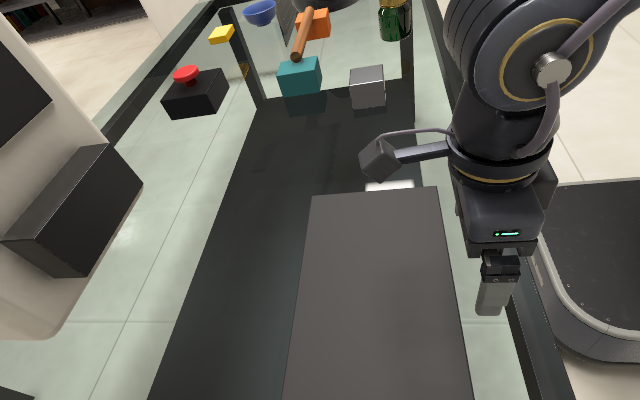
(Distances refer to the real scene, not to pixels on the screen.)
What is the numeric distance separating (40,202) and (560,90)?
1.661 ft

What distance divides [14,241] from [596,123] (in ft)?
6.472

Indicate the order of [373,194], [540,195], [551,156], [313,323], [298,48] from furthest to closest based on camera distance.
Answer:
[551,156] → [298,48] → [373,194] → [313,323] → [540,195]

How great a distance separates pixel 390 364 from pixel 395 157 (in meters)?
0.193

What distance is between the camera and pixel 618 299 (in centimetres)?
81.0

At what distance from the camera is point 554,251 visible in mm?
922

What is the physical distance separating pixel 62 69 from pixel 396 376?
4.769m

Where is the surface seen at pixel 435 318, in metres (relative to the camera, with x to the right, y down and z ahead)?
(0.113, 0.116, 0.338)

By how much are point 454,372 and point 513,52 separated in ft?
0.860

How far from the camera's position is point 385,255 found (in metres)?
0.398

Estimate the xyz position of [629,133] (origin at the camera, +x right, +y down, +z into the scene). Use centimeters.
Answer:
(129.9, -27.9, 145.2)

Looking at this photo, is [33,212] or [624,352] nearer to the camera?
[33,212]

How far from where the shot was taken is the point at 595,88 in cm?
168.4

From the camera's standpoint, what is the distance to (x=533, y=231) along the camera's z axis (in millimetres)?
240

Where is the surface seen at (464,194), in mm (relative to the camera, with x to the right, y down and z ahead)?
(110, -4, 263)

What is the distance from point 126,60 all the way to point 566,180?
12.678ft

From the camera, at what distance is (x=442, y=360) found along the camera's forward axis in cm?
31.2

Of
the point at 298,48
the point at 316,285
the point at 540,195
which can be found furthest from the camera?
the point at 298,48

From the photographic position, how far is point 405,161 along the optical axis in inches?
10.32

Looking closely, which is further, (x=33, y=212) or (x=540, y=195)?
(x=33, y=212)

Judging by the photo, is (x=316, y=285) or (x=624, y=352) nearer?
(x=316, y=285)

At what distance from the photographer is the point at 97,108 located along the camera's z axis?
285.5 centimetres

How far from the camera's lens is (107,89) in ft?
10.131
